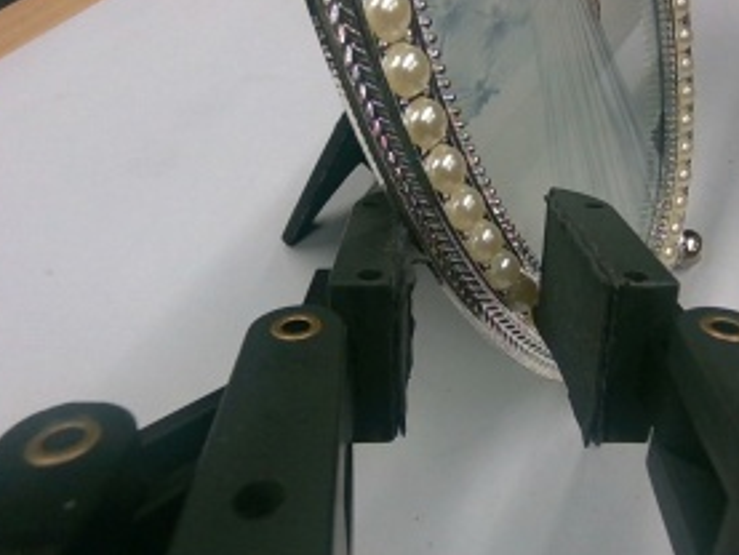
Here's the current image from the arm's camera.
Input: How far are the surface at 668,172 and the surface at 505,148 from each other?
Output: 8.3 centimetres
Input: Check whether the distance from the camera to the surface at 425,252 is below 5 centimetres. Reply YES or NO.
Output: NO
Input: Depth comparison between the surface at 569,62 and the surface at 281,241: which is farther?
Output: the surface at 281,241
